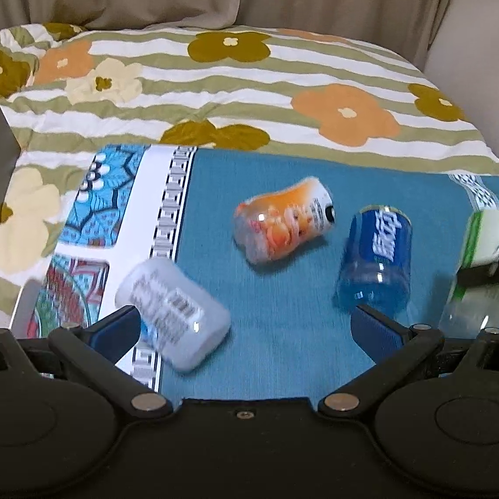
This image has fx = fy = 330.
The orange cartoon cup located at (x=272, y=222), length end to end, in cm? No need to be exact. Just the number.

9

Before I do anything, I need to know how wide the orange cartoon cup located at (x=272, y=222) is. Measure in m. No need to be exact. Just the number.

0.05

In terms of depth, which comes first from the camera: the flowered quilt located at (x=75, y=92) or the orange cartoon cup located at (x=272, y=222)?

orange cartoon cup

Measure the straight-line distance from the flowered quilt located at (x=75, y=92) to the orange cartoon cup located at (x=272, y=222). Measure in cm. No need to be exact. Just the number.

82

